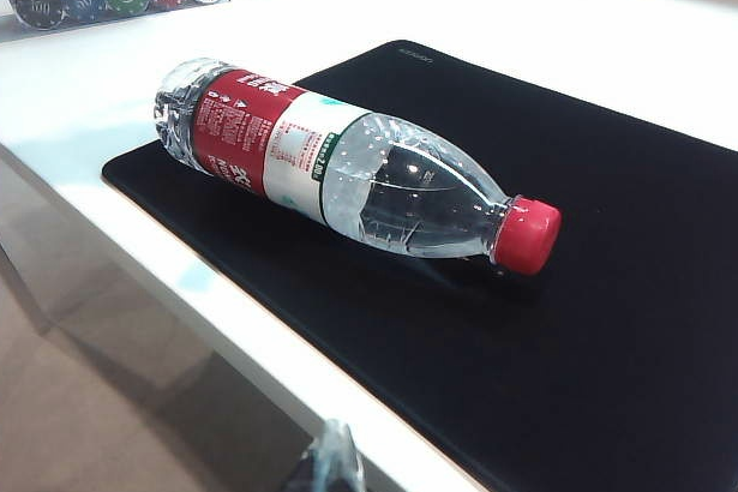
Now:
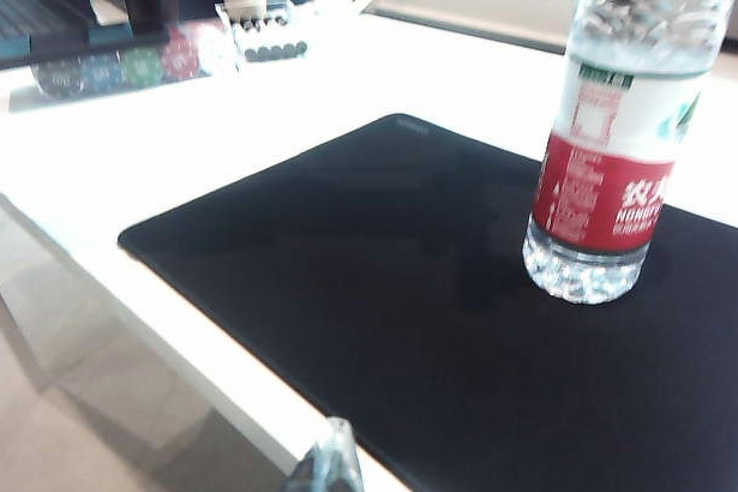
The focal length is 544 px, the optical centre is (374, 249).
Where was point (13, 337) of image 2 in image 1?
[13, 280]
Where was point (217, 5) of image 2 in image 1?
out of view
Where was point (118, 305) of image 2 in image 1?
[106, 243]
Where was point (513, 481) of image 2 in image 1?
[515, 420]
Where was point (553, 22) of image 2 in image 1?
out of view
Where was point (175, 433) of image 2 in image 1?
[178, 374]
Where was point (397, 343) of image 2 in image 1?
[397, 282]
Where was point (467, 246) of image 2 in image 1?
hidden
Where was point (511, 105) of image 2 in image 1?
[520, 34]
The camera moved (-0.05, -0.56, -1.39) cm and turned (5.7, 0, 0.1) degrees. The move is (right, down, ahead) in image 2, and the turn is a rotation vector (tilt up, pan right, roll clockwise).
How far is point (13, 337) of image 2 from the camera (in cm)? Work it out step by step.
In image 1: (13, 280)
Lens distortion: small
With the camera's turn undone = (13, 280) rotated by (-5.7, 0, -0.1) degrees = (9, 335)
Parallax in x = 9 - 13 = -4 px, too small to triangulate
Depth ≈ 129.7 cm
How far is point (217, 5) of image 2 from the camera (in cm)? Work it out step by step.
In image 1: out of view, so can't triangulate
Depth ≈ 75.5 cm
